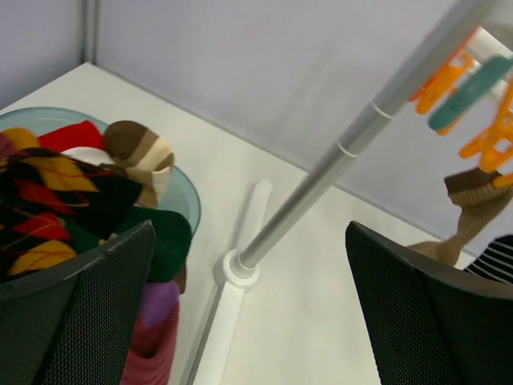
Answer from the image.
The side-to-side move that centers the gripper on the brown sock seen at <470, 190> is 29.1 cm to the right.
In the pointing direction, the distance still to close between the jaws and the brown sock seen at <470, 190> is 18.7 cm.
